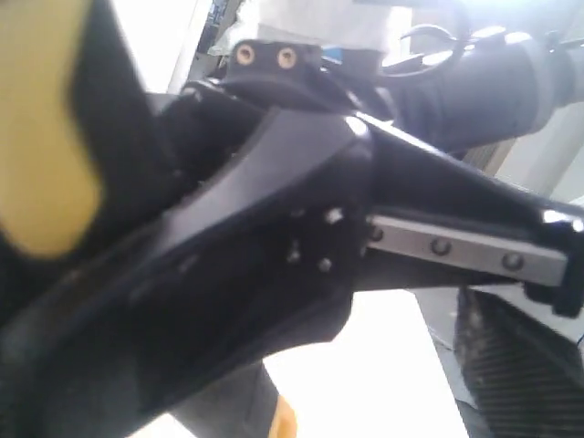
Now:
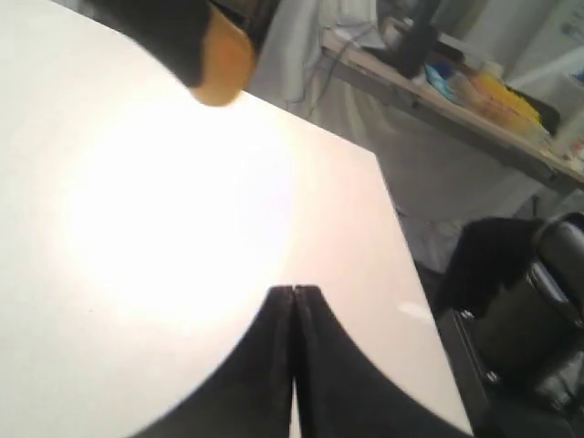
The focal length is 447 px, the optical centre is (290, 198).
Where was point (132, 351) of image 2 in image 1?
out of view
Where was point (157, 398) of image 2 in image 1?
out of view
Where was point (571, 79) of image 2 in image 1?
out of view
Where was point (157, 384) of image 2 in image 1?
out of view
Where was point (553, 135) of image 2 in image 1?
out of view
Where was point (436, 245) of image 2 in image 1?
hidden
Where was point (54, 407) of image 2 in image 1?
out of view
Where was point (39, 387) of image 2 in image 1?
out of view
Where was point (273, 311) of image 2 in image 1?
on the gripper
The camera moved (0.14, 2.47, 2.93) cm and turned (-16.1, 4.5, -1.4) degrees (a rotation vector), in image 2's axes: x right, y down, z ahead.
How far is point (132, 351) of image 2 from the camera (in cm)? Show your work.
Match in image 1: out of view, so can't triangulate
Depth ≈ 29.6 cm
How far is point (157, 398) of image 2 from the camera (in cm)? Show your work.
Match in image 1: out of view, so can't triangulate
Depth ≈ 27.9 cm
